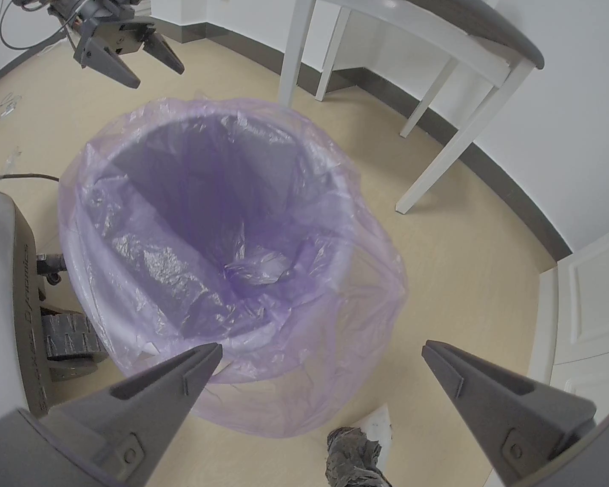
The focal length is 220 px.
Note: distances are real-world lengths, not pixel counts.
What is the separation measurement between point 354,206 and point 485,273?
22.27 inches

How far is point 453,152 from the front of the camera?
1.116 feet

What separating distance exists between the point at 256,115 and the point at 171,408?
0.777 ft

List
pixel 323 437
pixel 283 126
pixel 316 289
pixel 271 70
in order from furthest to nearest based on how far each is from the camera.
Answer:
pixel 271 70 → pixel 323 437 → pixel 283 126 → pixel 316 289

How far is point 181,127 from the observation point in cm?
19.0

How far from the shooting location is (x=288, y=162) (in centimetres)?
21.6

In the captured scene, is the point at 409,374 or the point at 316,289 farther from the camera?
the point at 409,374

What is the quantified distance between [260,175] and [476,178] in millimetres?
874

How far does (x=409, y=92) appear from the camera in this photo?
2.284 ft

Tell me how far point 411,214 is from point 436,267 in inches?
5.84

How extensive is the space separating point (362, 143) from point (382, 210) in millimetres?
252

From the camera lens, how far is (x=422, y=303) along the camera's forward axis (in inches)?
16.43

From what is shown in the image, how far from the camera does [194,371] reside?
6.8 centimetres

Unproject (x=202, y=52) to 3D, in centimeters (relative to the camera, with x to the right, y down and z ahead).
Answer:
(-47.7, -85.0, 74.4)

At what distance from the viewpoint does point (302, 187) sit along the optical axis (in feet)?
0.716

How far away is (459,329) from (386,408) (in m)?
0.249

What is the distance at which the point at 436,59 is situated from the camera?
548 mm

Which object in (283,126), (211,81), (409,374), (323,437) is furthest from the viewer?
(211,81)

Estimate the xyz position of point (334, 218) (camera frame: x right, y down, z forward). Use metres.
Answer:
(0.025, -0.021, 0.181)

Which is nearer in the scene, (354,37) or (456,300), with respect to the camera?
(456,300)

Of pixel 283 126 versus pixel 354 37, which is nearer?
pixel 283 126

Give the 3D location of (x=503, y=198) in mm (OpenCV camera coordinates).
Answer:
(804, -179, 677)

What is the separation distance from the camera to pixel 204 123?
7.83 inches
